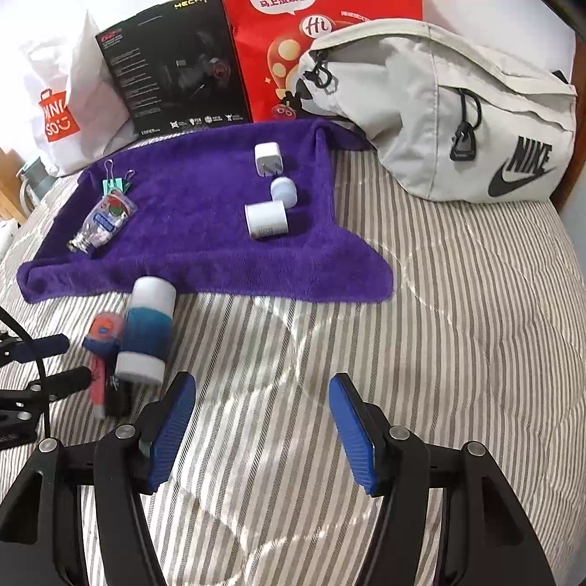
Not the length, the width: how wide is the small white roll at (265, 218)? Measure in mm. I'd say 31 mm.
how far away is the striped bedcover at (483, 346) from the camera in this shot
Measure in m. 0.161 m.
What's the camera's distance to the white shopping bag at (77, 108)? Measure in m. Maybe 0.278 m.
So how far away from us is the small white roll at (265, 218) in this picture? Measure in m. That's 0.210 m.
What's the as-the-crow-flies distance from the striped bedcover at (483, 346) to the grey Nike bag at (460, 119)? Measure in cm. They're about 18.5 cm apart.
